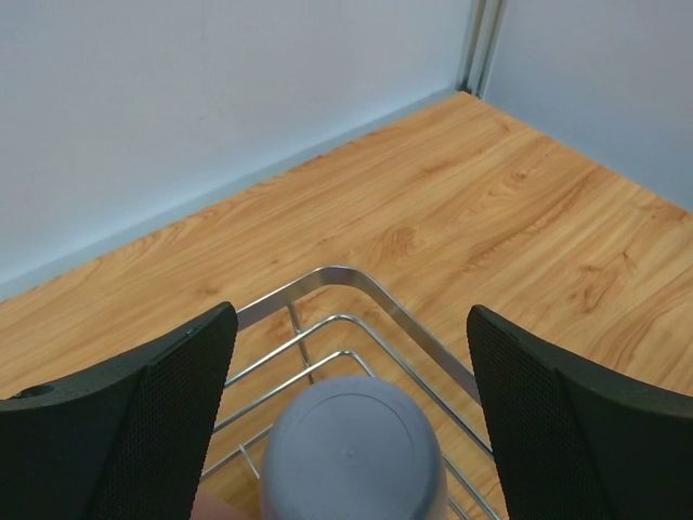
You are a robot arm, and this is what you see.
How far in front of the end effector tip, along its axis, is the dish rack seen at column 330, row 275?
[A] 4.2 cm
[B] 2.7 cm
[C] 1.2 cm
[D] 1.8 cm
A
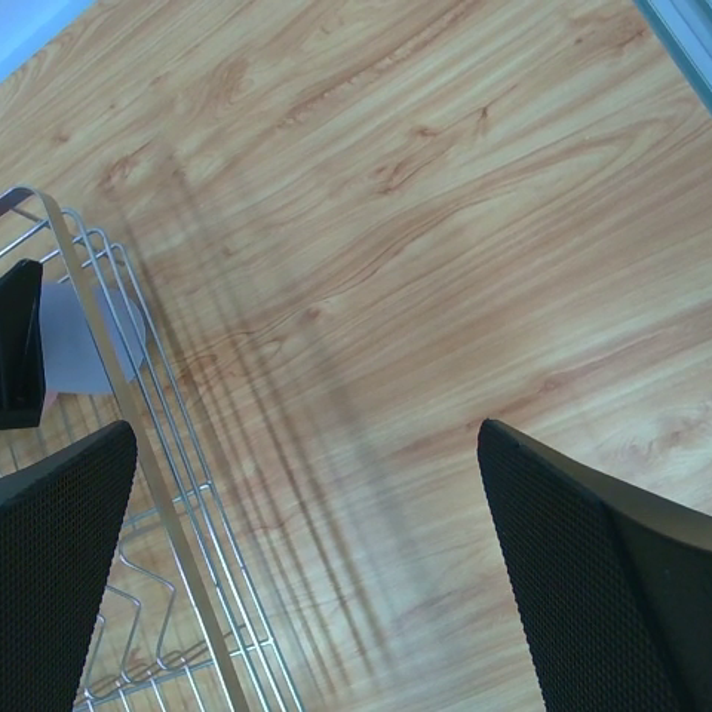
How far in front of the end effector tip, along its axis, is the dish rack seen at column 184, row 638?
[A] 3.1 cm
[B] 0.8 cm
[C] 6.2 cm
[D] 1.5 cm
A
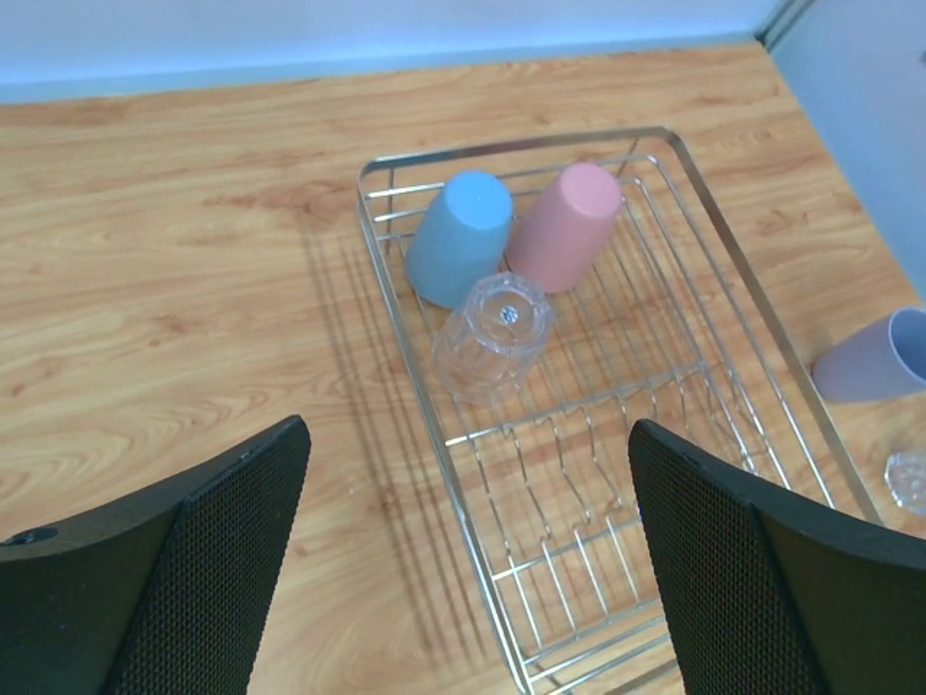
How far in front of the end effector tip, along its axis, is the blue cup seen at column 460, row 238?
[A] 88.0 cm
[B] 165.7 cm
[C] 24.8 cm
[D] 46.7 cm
C
